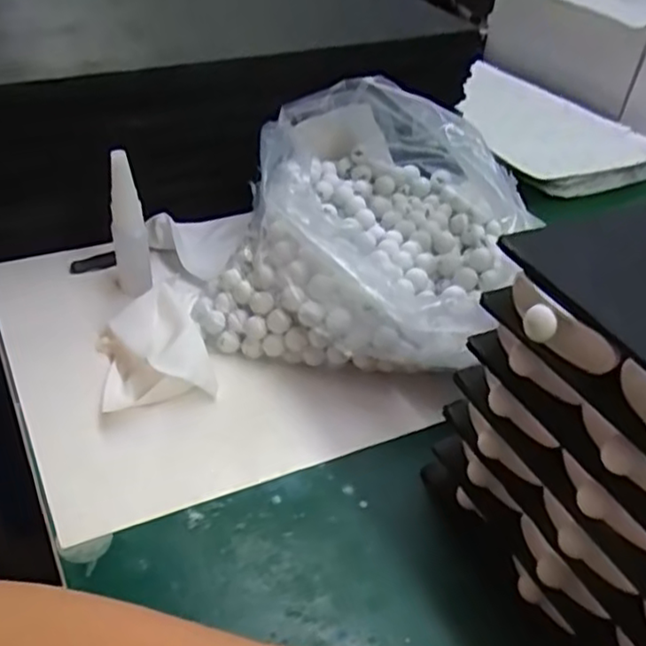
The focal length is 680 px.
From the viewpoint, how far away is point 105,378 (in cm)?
43.8

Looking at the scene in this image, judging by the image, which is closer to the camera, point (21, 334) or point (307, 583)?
point (307, 583)

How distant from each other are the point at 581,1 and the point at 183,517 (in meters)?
0.827

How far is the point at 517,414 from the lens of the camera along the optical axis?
0.330m

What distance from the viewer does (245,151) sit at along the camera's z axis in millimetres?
557

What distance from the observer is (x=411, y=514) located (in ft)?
1.278

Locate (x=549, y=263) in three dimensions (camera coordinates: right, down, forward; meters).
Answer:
(0.094, -0.024, 0.302)

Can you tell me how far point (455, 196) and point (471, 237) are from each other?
51 mm

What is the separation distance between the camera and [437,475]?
404 mm

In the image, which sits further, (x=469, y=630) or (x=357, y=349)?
(x=357, y=349)

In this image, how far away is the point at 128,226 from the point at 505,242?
11.42 inches

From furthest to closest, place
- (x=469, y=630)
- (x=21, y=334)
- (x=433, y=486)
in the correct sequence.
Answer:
(x=21, y=334)
(x=433, y=486)
(x=469, y=630)

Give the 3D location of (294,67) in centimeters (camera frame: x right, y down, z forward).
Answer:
(-2.4, -19.7, 55.2)

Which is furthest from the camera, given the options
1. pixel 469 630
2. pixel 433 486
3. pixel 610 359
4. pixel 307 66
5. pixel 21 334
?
pixel 307 66

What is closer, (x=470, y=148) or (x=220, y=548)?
(x=220, y=548)

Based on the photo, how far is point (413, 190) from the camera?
590 millimetres

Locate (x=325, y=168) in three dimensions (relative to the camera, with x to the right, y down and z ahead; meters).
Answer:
(0.001, -0.128, 0.588)

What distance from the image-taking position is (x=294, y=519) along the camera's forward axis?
0.373m

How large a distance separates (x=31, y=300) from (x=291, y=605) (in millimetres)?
302

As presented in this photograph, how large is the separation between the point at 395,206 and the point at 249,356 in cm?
17.9

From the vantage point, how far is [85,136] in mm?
493

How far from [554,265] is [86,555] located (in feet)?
0.872

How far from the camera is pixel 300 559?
1.160ft
